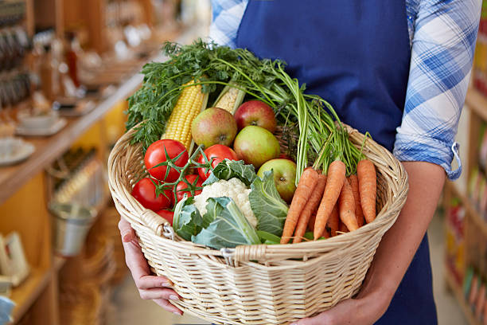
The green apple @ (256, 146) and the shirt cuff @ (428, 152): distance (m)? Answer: About 0.27 m
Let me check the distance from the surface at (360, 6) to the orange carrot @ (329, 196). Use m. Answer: About 0.35 m
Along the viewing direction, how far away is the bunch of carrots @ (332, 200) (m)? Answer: About 1.14 m
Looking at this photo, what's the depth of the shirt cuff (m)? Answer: About 1.22 m
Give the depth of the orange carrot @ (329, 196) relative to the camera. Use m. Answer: About 1.14 m
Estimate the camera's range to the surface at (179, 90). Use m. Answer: About 1.32 m
